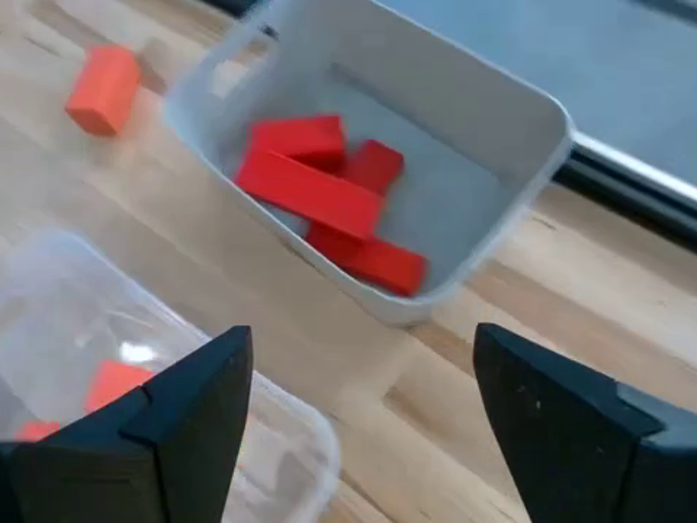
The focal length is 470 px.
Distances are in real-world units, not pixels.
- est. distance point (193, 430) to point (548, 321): 26.8 cm
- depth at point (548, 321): 29.4 cm
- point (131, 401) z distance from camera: 6.8 cm
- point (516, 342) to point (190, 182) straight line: 30.1 cm
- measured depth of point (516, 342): 9.5 cm
